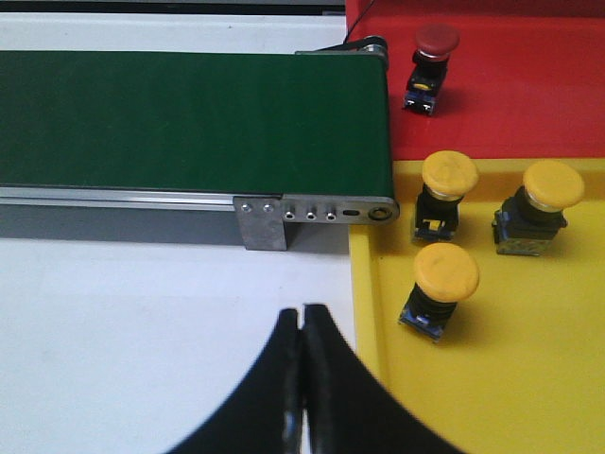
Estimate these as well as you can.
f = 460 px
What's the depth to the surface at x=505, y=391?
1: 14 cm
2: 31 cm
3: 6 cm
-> 2
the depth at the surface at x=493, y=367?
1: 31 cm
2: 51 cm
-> 1
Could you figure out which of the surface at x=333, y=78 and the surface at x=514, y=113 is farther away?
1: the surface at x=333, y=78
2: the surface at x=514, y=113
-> 2
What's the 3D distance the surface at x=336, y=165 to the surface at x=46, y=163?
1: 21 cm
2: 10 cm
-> 1
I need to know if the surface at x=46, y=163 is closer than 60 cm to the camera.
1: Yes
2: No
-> 1
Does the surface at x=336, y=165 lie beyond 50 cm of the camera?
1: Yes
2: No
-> 2
